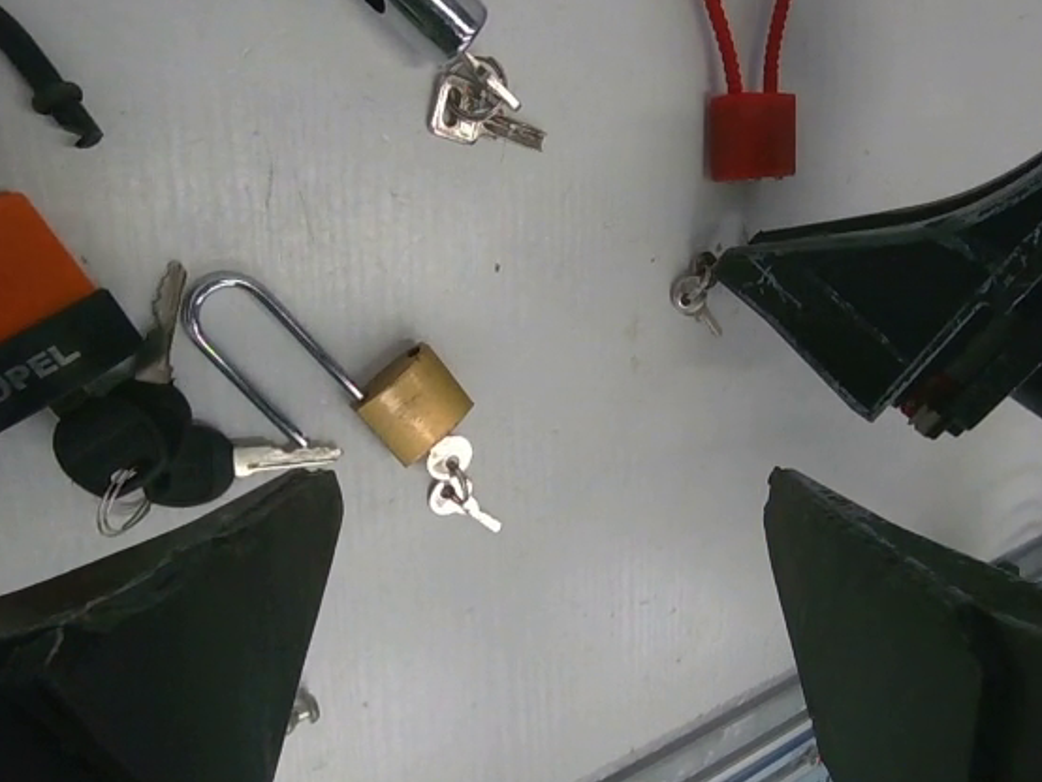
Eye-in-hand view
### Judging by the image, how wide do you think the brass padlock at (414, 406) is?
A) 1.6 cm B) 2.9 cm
B)

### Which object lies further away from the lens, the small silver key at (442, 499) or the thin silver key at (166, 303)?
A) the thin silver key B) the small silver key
B)

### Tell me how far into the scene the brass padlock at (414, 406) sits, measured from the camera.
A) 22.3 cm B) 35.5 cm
A)

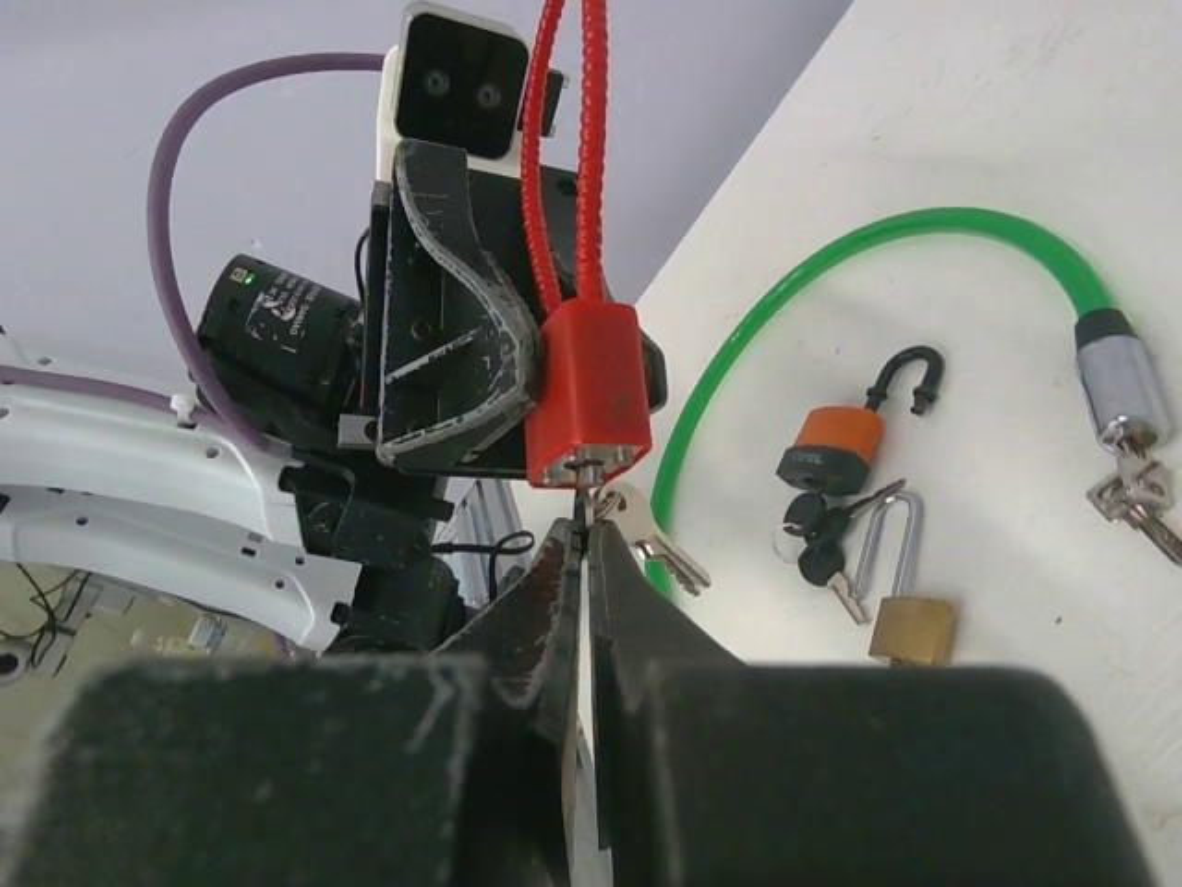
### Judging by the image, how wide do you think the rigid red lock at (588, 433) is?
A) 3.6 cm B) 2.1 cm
B)

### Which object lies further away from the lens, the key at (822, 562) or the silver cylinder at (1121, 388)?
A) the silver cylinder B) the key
B)

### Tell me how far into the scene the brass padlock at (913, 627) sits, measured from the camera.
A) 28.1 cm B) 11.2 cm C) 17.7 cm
A)

